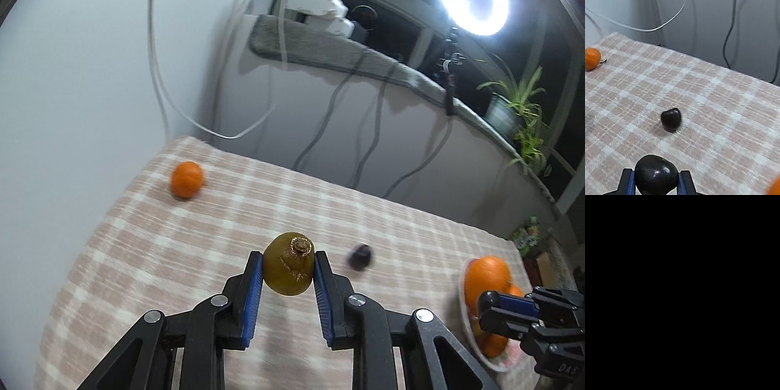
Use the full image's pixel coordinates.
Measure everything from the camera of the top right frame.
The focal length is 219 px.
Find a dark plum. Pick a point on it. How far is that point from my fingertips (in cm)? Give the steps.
Where the fingertips would meet: at (655, 182), depth ≈ 12.9 cm
Dark plum: at (655, 177), depth ≈ 11.2 cm
Forward = object depth - fingertip depth = 11.2 - 12.9 = -1.7 cm
Right of the fingertips ≈ 0.0 cm
Down from the fingertips ≈ -0.8 cm
Total distance = √(forward² + right² + down²) = √((-1.7)² + 0.0² + (-0.8)²) = 1.9 cm
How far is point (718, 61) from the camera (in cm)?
52.7
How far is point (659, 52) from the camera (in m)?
0.352
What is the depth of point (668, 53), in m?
0.346
